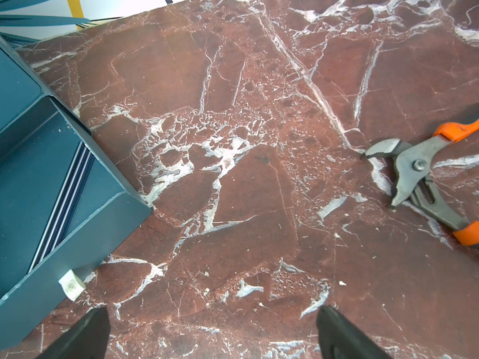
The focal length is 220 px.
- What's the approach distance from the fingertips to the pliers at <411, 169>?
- 0.135 meters
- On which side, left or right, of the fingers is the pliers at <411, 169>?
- right
